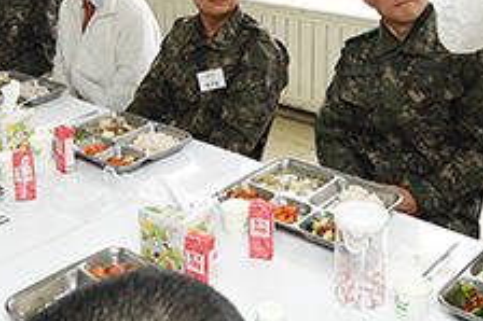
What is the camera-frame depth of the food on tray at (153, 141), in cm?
259.4
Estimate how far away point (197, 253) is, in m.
1.709
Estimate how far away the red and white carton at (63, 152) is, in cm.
243.2
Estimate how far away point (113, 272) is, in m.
1.827
